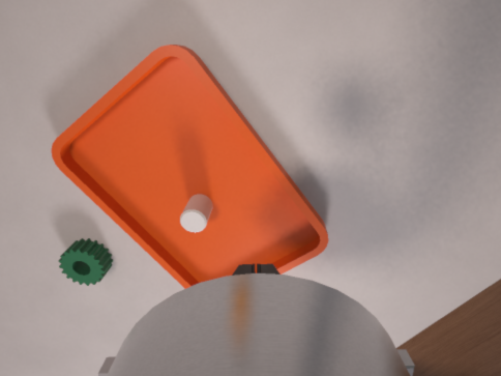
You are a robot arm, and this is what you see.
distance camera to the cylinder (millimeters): 228
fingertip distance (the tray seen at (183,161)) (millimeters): 131
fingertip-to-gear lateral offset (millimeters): 154 to the left
